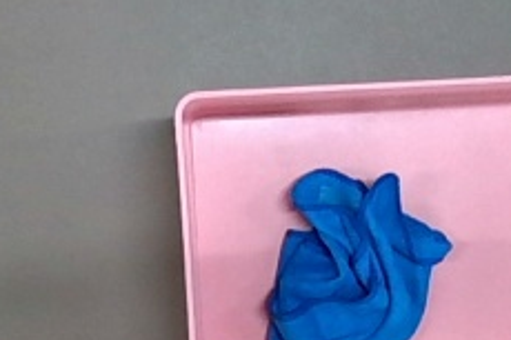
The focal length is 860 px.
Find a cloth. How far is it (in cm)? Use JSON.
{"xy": [354, 276], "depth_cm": 59.9}
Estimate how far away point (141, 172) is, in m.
0.61
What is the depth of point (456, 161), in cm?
61.6
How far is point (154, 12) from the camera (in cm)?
58.7
